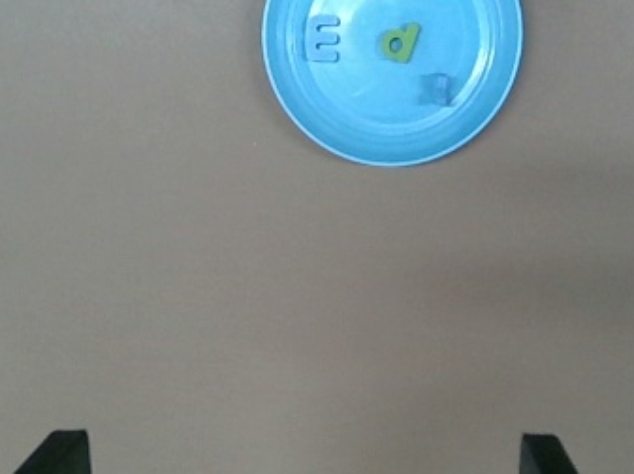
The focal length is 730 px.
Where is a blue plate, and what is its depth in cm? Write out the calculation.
Position in the image: (392, 32)
Opposite edges: (262, 33), (522, 33)
Apparent size = 522 - 262 = 260 px
Physical size ~ 20.1 cm
Depth = focal length * physical size / apparent size = 730 * 20.1 / 260 = 56.4 cm
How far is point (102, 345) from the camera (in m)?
0.65
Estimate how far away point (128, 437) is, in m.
0.66
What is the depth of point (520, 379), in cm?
63.4
